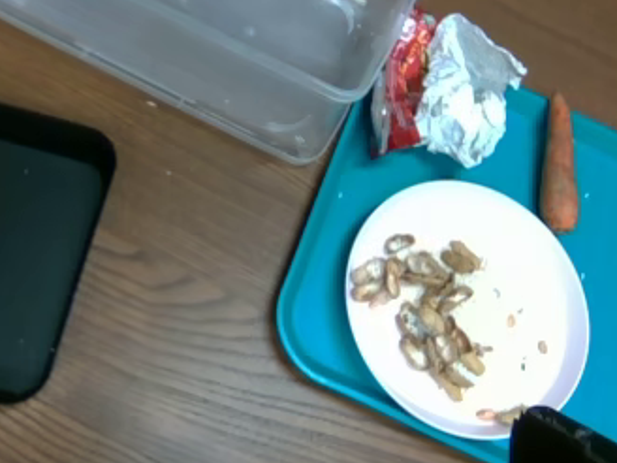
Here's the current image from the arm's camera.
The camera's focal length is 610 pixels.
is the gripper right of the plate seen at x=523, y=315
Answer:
no
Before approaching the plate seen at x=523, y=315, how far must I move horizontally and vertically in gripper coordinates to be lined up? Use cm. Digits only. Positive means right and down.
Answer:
(22.4, 19.3)
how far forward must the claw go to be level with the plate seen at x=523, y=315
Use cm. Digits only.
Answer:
30.1
